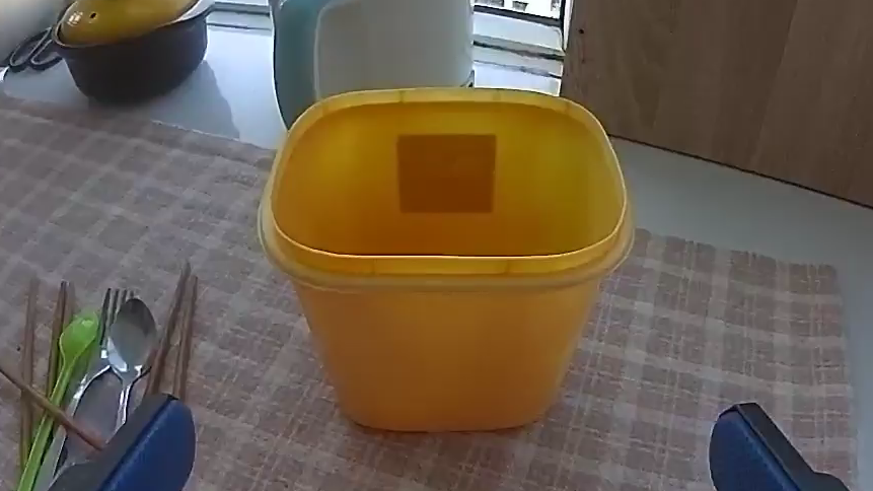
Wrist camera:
In terms of the image's left and right, which way does the teal handle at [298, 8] go to reach the yellow container at [444, 232]?
right
Does the yellow container at [444, 232] stay within the width that fits between gripper fingers opened to 0.07m?
no
In the image, does the teal handle appear up or down from the yellow container at [444, 232]?
up
